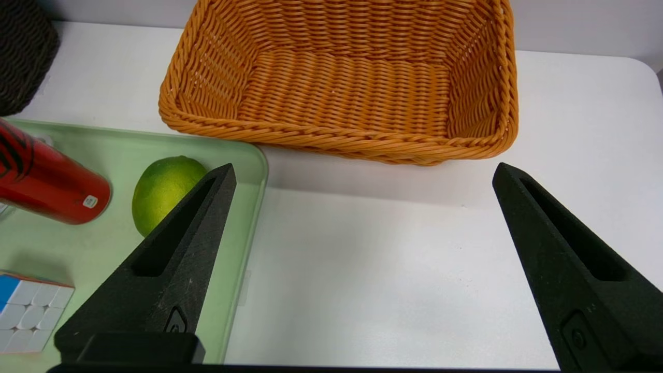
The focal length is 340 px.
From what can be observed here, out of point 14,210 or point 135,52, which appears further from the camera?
point 135,52

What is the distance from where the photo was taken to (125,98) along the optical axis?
1.307 feet

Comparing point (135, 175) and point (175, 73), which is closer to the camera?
point (175, 73)

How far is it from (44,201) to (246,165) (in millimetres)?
171

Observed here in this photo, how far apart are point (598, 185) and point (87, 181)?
1.610 feet

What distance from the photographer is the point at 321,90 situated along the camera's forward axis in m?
0.373

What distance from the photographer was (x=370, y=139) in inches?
10.13

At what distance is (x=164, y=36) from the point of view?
43.7cm

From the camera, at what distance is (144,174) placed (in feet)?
0.954

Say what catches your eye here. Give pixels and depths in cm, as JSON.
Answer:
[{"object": "can", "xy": [46, 181], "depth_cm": 27.2}, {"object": "orange basket", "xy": [342, 88], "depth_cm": 37.4}]

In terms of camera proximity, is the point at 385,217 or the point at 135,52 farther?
the point at 135,52

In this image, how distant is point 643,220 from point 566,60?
0.198 m

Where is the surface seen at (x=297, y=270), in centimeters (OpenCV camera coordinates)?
(-3.4, 7.5, 30.8)

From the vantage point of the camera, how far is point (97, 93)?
403 millimetres

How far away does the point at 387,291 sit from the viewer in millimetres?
296

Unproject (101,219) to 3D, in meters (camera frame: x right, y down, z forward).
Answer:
(-0.235, 0.031, 0.336)

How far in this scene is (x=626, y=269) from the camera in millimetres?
74

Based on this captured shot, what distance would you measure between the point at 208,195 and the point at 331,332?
226 mm
